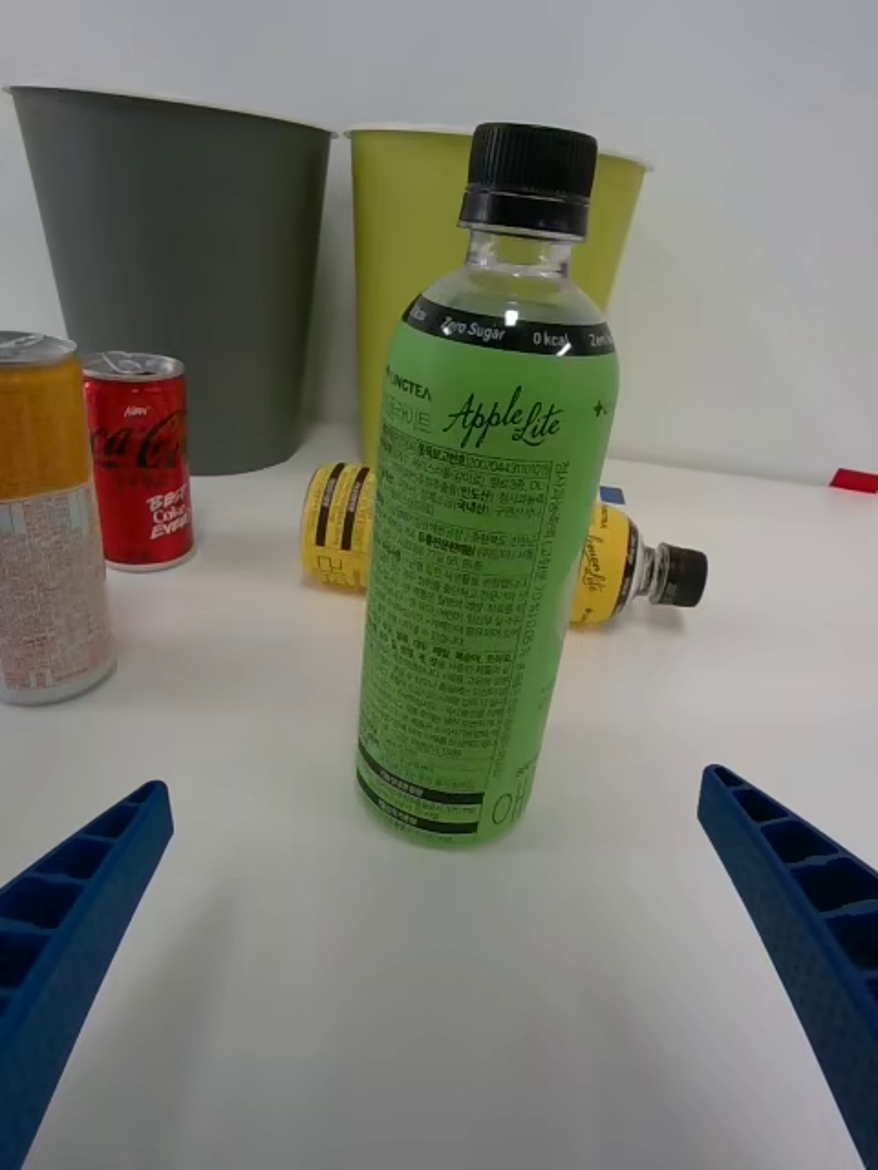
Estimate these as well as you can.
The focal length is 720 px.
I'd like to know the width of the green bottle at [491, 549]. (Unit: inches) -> About 2.3 inches.
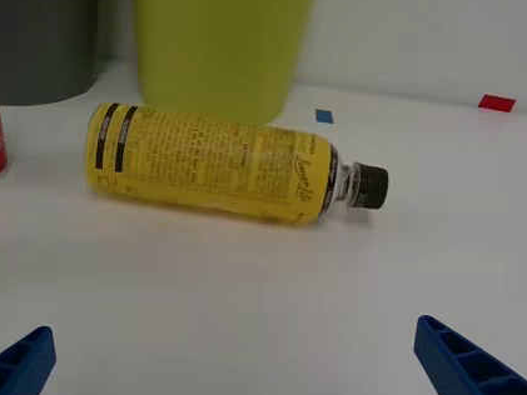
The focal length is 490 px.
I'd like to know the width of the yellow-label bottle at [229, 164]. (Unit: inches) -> About 2.5 inches.
